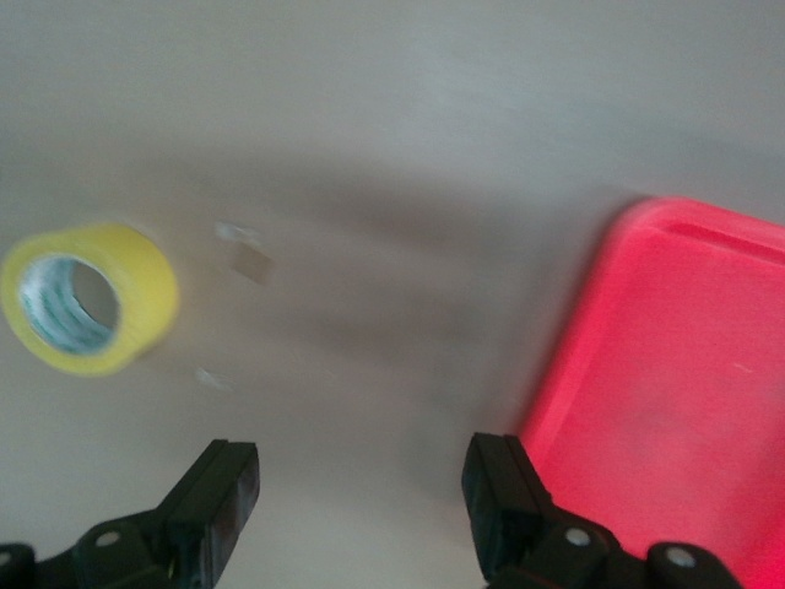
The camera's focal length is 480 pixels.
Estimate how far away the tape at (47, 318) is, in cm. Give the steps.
Real size ≈ 11.0 cm
Edges: (77, 228), (103, 374)
Size in pixels = sqrt((103 - 77)^2 + (374 - 228)^2) = 148 px
Distance from the camera = focal length * real size / size in pixels = 480 * 11.0 / 148 = 35.7 cm
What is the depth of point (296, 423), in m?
0.41
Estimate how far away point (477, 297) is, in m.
0.36
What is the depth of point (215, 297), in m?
0.38
